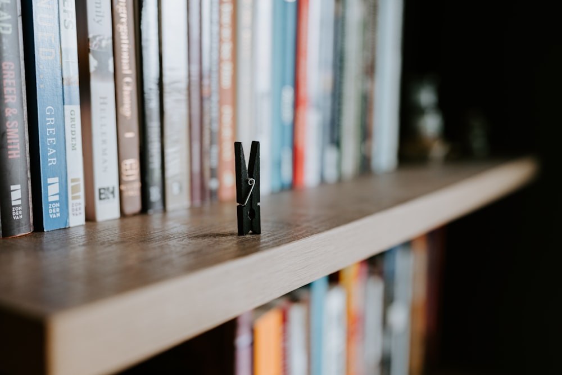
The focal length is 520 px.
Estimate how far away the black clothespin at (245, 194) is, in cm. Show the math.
Opposite edges: (252, 141), (254, 234)
Real size ≈ 7.3 cm
Size in the image = √((254 − 252)² + (234 − 141)²) = 93 px
Distance = focal length × real size / size in the image = 520 × 7.3 / 93 = 40.8 cm
